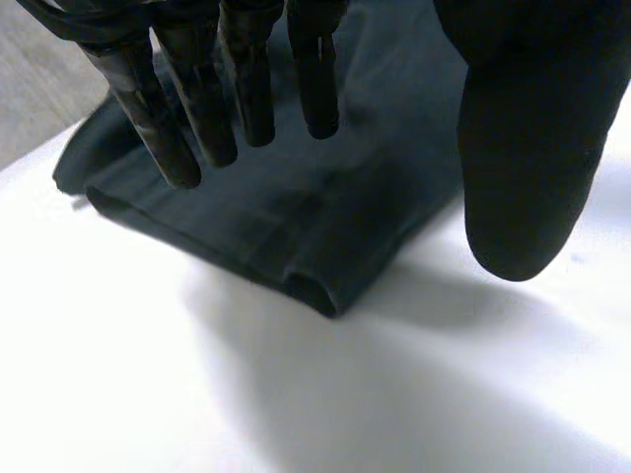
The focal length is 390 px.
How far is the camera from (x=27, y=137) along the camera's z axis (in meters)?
0.636

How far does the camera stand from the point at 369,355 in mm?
215

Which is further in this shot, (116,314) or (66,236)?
(66,236)

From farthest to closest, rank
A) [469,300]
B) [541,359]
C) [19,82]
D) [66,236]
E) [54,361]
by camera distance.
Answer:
[19,82] > [66,236] > [54,361] > [469,300] > [541,359]

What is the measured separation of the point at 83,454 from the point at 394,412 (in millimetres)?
185

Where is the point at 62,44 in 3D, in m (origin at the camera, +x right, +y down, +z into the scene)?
(-0.421, -0.324, 0.637)

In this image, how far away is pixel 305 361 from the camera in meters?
0.225

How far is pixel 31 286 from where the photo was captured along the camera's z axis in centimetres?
35.4

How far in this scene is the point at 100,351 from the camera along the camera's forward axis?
0.277 metres

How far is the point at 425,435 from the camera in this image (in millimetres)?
180

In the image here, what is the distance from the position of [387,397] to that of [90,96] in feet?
2.410

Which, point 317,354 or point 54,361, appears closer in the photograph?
point 317,354

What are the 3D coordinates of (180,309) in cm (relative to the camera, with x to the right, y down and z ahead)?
(-9.9, 5.1, 28.1)

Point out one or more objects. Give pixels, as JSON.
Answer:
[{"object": "folded hem", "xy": [297, 266]}]

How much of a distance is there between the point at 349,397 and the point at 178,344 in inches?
4.92

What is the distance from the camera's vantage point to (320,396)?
0.208 metres

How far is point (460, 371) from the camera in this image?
194 mm

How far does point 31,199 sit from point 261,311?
40.1cm
